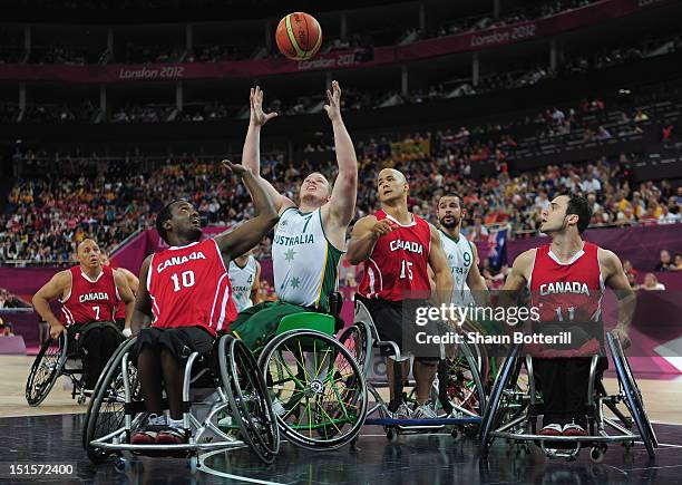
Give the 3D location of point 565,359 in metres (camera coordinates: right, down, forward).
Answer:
(1.43, 0.75, 5.81)

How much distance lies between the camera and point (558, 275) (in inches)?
239

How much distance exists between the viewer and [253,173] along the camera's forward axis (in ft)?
21.2

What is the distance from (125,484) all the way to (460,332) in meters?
2.96

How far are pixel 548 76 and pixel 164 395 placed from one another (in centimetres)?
2717

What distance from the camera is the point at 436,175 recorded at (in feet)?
91.0

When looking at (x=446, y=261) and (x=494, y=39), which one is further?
(x=494, y=39)

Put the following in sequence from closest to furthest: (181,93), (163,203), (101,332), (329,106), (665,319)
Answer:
(329,106) < (101,332) < (665,319) < (163,203) < (181,93)

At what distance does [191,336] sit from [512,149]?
23.0 m

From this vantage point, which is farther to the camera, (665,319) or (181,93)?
(181,93)

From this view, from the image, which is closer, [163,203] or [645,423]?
[645,423]

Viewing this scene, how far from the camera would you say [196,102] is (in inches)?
1633

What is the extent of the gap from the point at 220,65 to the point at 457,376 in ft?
107

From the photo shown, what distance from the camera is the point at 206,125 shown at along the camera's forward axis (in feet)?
123

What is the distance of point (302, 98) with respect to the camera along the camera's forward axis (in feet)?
127

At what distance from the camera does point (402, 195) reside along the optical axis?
732 centimetres

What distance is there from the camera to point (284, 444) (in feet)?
22.5

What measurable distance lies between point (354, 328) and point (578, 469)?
205 cm

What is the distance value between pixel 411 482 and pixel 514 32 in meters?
29.5

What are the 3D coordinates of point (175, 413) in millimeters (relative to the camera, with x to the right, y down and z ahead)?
(-962, 991, 5293)

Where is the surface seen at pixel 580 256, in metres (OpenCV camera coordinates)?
(1.61, 0.10, 6.14)

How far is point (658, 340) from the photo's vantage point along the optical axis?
13430mm

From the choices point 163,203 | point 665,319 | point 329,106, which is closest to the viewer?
point 329,106
